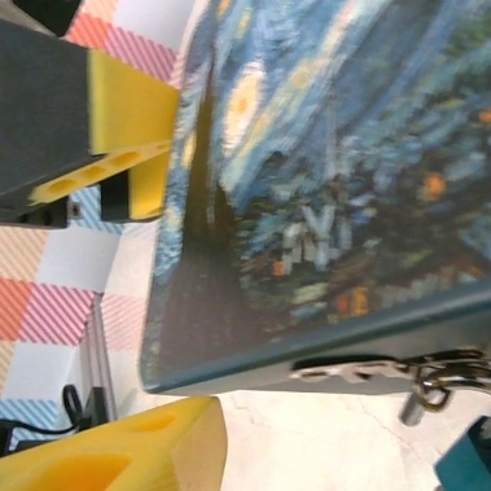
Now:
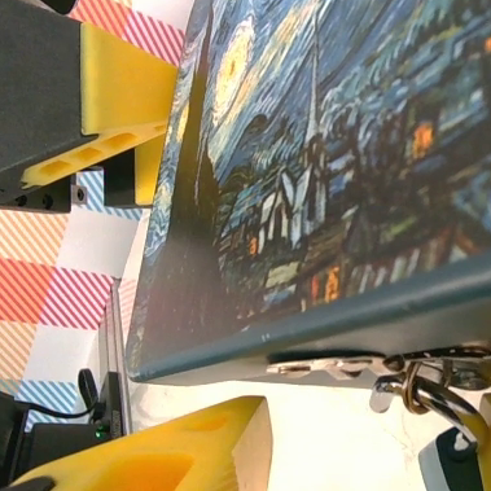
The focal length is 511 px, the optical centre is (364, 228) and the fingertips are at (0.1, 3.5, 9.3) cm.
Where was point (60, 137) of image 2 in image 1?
[70, 157]
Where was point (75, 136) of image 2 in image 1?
[85, 156]
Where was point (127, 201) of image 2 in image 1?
[122, 216]
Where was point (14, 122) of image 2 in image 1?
[25, 143]
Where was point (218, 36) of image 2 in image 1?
[224, 72]
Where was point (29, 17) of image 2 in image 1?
[39, 45]
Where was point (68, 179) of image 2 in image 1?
[68, 196]
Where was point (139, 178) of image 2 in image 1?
[134, 193]
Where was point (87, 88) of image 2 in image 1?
[95, 111]
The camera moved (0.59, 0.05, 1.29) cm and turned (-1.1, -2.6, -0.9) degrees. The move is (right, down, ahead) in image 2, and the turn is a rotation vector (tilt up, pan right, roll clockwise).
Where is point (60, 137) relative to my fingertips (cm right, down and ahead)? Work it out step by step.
Same point in image 1: (70, 157)
Lens distortion: small
Corrected for the turn = (70, 157) rotated by (1.1, 2.6, 0.9) degrees = (100, 144)
Shift in x = 100 - 60 = 40 px
Pixels from centre = 100 - 364 = -264 px
Depth = (focal length * move right - pixels from centre * move ahead) / shift = (511 * 0.59 - (-264) * 1.29) / 40 = (301.49 - (-340.56)) / 40 = 642.05 / 40 = 16.1 cm
Right of the camera = (x - centre x) * depth / focal length = (60 - 364) * 16.1 / 511 = -9.6 cm
Down from the camera = (y - centre y) * depth / focal length = (137 - 228) * 16.1 / 511 = -2.9 cm
Offset = (right, down, depth) - fingertips = (-9.6, -2.9, 16.1) - (0.1, 3.5, 9.3) = (-9.7, -6.4, 6.8) cm
Between the fingers? no
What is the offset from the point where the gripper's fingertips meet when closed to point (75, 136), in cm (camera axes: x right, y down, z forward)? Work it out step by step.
Same point in image 1: (85, 156)
Lens distortion: small
Corrected for the turn = (85, 156) rotated by (1.1, 2.6, 0.9) degrees = (115, 144)
Shift in x = 115 - 75 = 40 px
Pixels from centre = 115 - 364 = -249 px
Depth = (focal length * move right - pixels from centre * move ahead) / shift = (511 * 0.59 - (-249) * 1.29) / 40 = (301.49 - (-321.21)) / 40 = 622.7 / 40 = 15.6 cm
Right of the camera = (x - centre x) * depth / focal length = (75 - 364) * 15.6 / 511 = -8.8 cm
Down from the camera = (y - centre y) * depth / focal length = (136 - 228) * 15.6 / 511 = -2.8 cm
Offset = (right, down, depth) - fingertips = (-8.8, -2.8, 15.6) - (0.1, 3.5, 9.3) = (-8.9, -6.3, 6.3) cm
Between the fingers? no
